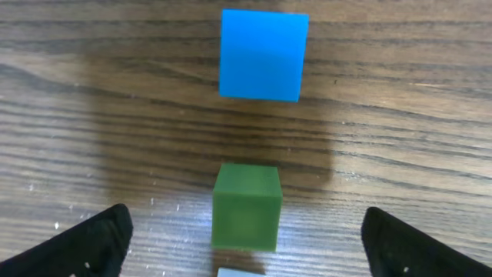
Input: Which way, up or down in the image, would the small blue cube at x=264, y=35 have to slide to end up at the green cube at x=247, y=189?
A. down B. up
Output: A
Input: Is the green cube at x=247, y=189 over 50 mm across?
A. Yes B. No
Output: B
